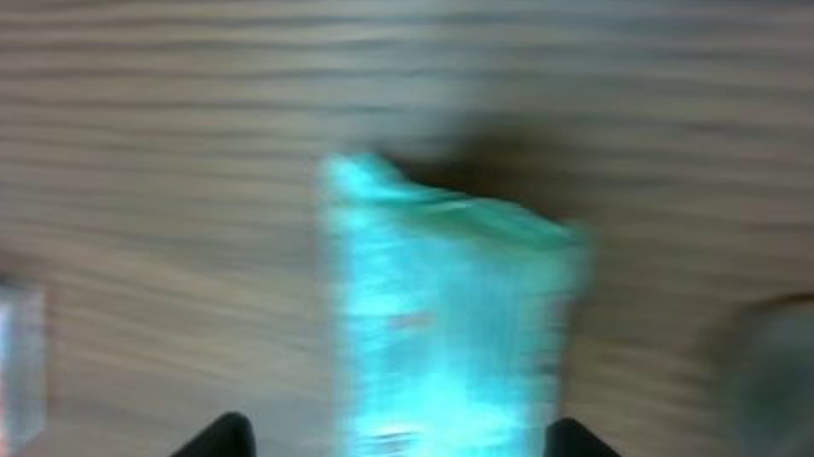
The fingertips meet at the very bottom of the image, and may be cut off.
Please estimate how far the green packet at pixel (x=454, y=268) lies ahead of the gripper tips along its pointing axis. Use centimetres. Use a full sentence. Answer: Depth-wise, along the approach, the green packet at pixel (x=454, y=268) lies in front of the fingers by 5.9 centimeters.
gripper to the green packet at pixel (x=454, y=268): go left or go right? Use a full sentence. Answer: In the photo, the green packet at pixel (x=454, y=268) is found to the right of the gripper.
What vertical correction in the tool frame aligns the tool tip with the green packet at pixel (x=454, y=268), in centimetres? Use a full sentence. Answer: In the gripper frame, the vertical correction needed to align with the green packet at pixel (x=454, y=268) is 0.3 centimeters up.
